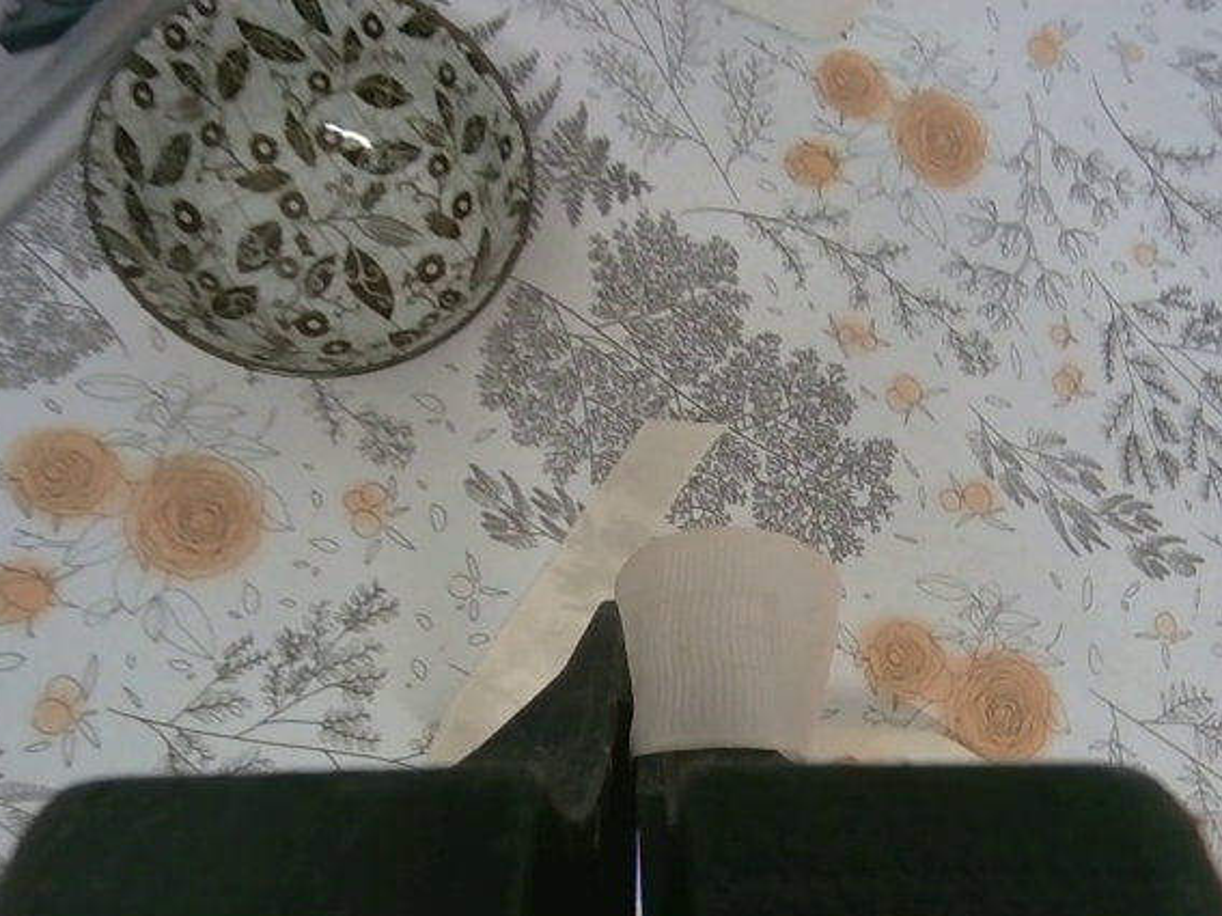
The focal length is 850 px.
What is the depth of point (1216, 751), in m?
0.32
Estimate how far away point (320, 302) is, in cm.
27.0
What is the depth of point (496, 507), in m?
0.28
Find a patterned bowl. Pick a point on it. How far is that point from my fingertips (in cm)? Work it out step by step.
Where the fingertips would meet: at (636, 625), depth ≈ 14.9 cm
Patterned bowl: at (304, 173), depth ≈ 27.1 cm
Forward = object depth - fingertip depth = 27.1 - 14.9 = 12.2 cm
Right of the fingertips ≈ -10.6 cm
Down from the fingertips ≈ -13.0 cm
Distance = √(forward² + right² + down²) = √(12.2² + (-10.6)² + (-13.0)²) = 20.7 cm
